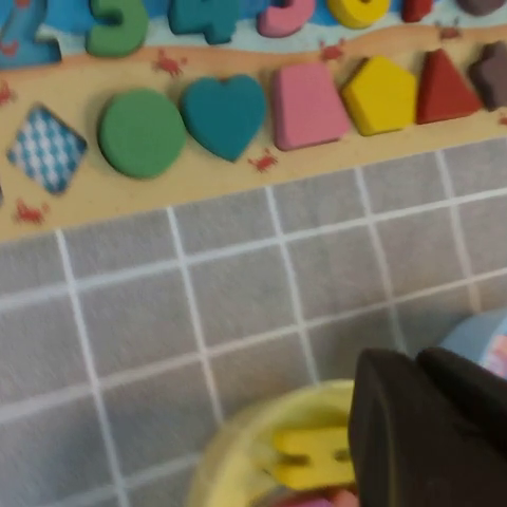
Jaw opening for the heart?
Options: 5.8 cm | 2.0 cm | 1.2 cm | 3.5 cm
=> 3.5 cm
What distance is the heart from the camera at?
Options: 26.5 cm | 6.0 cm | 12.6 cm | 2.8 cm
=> 26.5 cm
